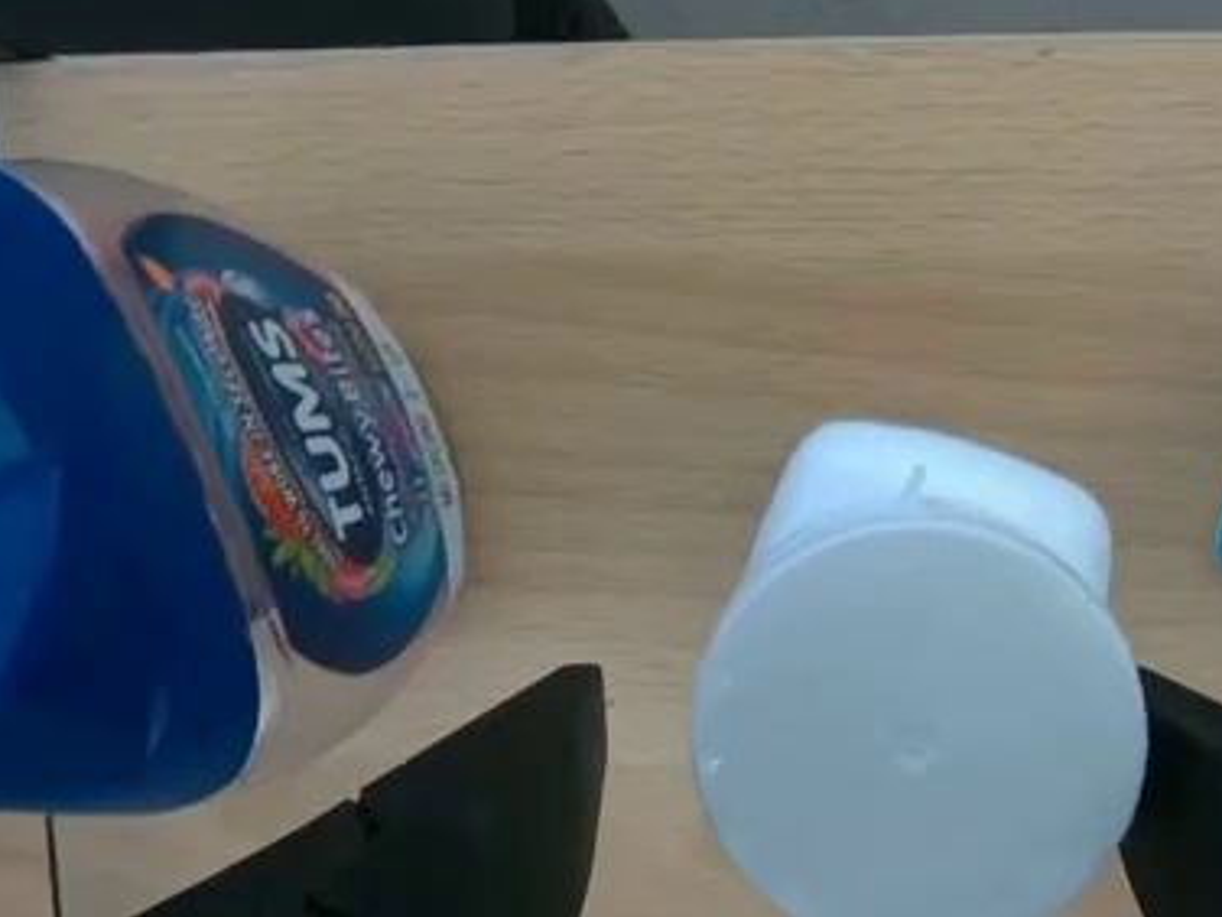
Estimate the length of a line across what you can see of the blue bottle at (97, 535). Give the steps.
Actual span ≈ 7.0 cm
Endpoints: (97, 167), (97, 814)
Span in pixels = 814 − 167 = 647 px
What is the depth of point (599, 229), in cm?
17.3
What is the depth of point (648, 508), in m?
0.18
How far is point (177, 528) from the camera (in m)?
0.10
